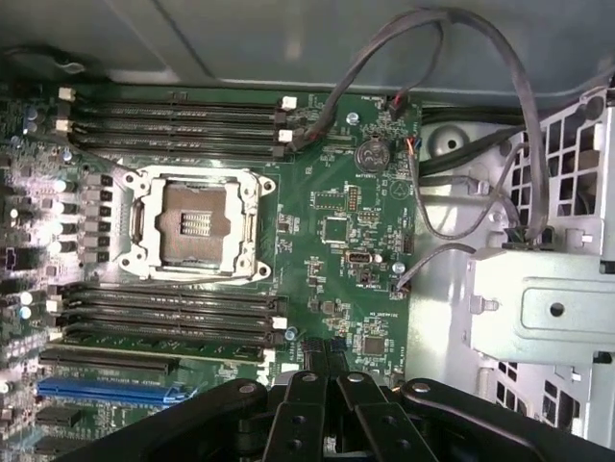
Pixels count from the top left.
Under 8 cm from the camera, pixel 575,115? Nope.
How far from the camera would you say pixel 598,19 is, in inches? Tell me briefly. Seen from the camera, pixel 598,19 lies at a depth of 6.2 in.
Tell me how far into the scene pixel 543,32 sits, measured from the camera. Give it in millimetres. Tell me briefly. In this image, the depth of pixel 543,32 is roughly 168 mm.
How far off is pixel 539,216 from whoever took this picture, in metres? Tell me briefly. Measured from the camera, pixel 539,216 is 0.167 m away.
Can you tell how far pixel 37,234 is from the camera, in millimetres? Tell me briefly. The camera is separated from pixel 37,234 by 260 mm.
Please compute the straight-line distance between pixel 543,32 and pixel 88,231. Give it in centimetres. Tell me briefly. Measured in 3D, the distance from pixel 543,32 to pixel 88,231 is 28.4 cm.
